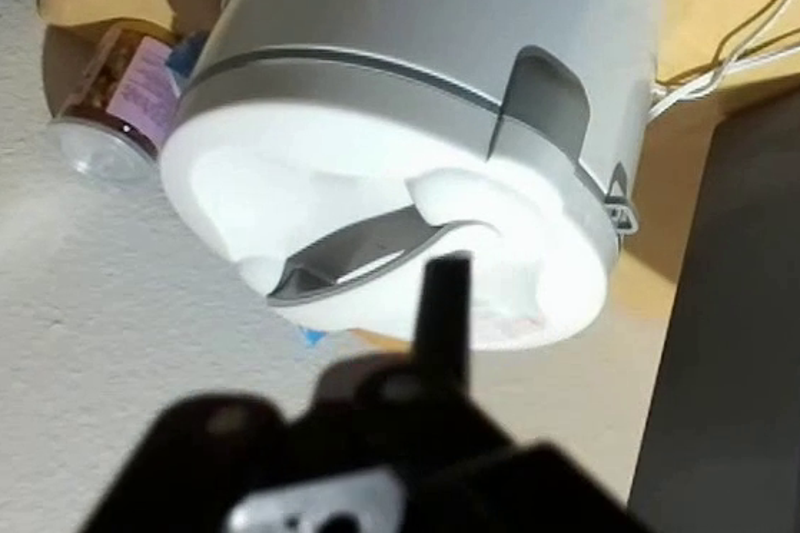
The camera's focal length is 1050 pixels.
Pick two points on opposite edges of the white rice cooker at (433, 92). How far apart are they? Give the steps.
Physical span ≈ 24.0 cm
Endpoints: (222, 10), (634, 171)
Span in pixels = √((634 - 222)² + (171 - 10)²) = 442 px
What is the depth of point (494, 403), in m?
1.010
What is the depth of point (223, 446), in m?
0.108
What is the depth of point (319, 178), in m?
0.530
